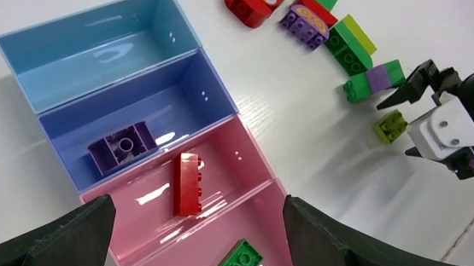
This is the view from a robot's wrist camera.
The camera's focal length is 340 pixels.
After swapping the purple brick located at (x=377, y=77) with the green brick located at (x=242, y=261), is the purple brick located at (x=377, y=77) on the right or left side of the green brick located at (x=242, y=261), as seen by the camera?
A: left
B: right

A: left

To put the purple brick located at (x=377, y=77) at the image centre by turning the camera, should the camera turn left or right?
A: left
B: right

B: right

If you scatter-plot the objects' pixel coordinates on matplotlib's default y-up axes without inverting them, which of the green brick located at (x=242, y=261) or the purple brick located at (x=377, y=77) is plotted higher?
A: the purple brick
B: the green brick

B: the green brick

